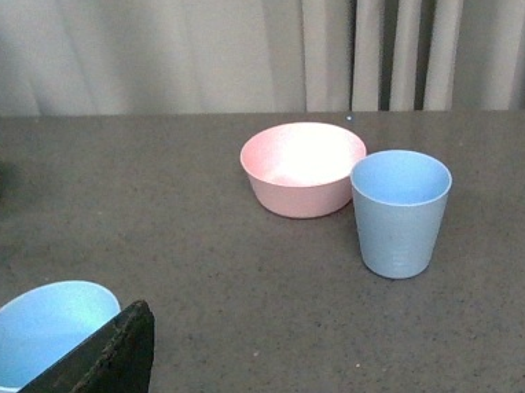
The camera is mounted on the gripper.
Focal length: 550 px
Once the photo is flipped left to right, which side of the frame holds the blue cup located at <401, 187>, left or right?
left

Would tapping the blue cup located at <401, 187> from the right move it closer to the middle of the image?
yes

